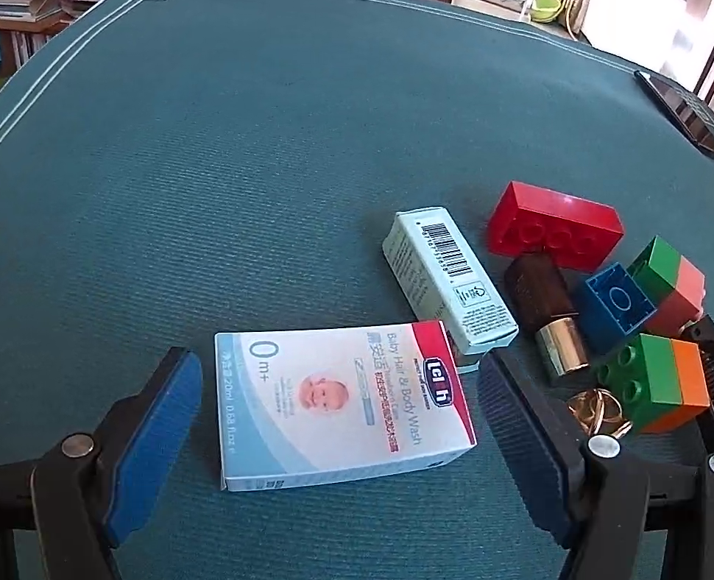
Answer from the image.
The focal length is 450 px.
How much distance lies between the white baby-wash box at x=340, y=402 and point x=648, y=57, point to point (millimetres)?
3195
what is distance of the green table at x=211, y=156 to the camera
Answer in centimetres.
21.3
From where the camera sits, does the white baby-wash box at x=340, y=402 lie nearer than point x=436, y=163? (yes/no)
yes
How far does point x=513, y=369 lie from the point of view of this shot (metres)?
0.101
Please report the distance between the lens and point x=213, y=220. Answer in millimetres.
189
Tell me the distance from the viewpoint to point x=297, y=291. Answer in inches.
6.9
